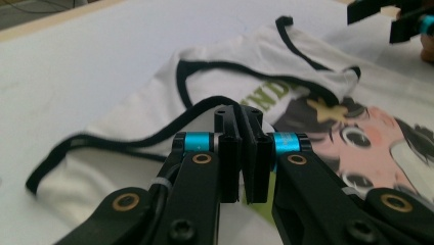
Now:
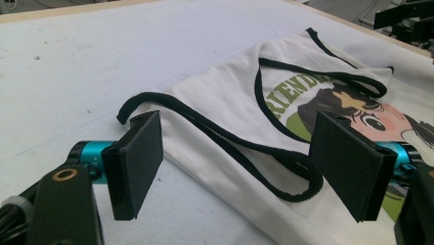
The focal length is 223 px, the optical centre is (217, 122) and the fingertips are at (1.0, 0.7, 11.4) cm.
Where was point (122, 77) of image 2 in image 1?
[49, 122]
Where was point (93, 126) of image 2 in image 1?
[3, 202]
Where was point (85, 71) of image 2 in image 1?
[5, 123]
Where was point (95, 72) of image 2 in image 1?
[18, 122]
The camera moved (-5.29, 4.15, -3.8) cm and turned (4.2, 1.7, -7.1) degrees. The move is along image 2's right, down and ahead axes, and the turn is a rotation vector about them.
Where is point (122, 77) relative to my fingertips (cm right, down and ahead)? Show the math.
Same point in image 1: (49, 122)
Lens distortion: small
Corrected for the turn = (49, 122) rotated by (-4.2, -1.7, 7.1) degrees = (39, 117)
Parallax in x = 39 − 122 = -83 px
Pixels from centre = 39 − 217 = -178 px
Depth = (focal length × move right − pixels from centre × move ahead) / parallax = (223 × (-5.29) − (-178) × (-3.8)) / (-83) = (-1179.67 − 676.4) / (-83) = -1856.07 / (-83) = 22.4 cm
Right of the camera = (x − centre x) × depth / focal length = (122 − 217) × 22.4 / 223 = -9.5 cm
Down from the camera = (y − centre y) × depth / focal length = (77 − 122) × 22.4 / 223 = -4.5 cm
From the fingertips = (right, down, depth) − fingertips = (-9.5, -4.5, 22.4) − (1.0, 0.7, 11.4) = (-10.5, -5.2, 11.0) cm
Between the fingers? no
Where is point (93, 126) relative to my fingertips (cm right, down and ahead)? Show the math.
Same point in image 1: (3, 202)
Lens distortion: small
Corrected for the turn = (3, 202) rotated by (-4.2, -1.7, 7.1) degrees = (-26, 194)
Parallax in x = -26 − 93 = -119 px
Pixels from centre = -26 − 217 = -243 px
Depth = (focal length × move right − pixels from centre × move ahead) / parallax = (223 × (-5.29) − (-243) × (-3.8)) / (-119) = (-1179.67 − 923.4) / (-119) = -2103.07 / (-119) = 17.7 cm
Right of the camera = (x − centre x) × depth / focal length = (93 − 217) × 17.7 / 223 = -9.8 cm
Down from the camera = (y − centre y) × depth / focal length = (126 − 122) × 17.7 / 223 = 0.3 cm
From the fingertips = (right, down, depth) − fingertips = (-9.8, 0.3, 17.7) − (1.0, 0.7, 11.4) = (-10.8, -0.4, 6.3) cm
Between the fingers? no
